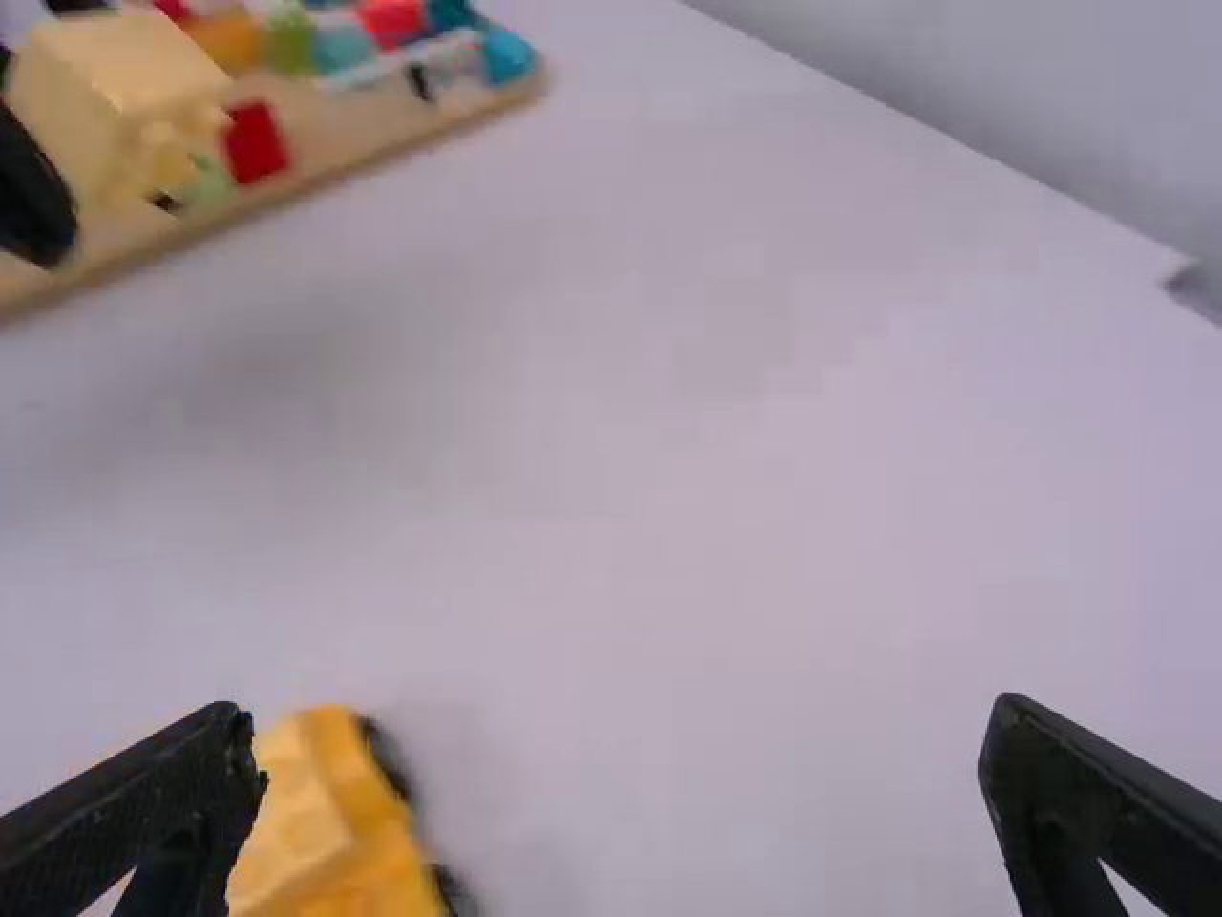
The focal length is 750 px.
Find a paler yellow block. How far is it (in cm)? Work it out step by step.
Location: (111, 90)
Edges: (44, 152), (194, 43)
Size in the image = sqrt((194 - 44)**2 + (152 - 43)**2) = 185 px
Real size ~ 4.3 cm
Distance from the camera = focal length * real size / size in the image = 750 * 4.3 / 185 = 17.4 cm
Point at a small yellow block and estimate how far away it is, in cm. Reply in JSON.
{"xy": [231, 37], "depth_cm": 49.2}
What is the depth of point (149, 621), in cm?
25.7
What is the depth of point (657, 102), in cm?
44.0
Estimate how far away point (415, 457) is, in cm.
29.3
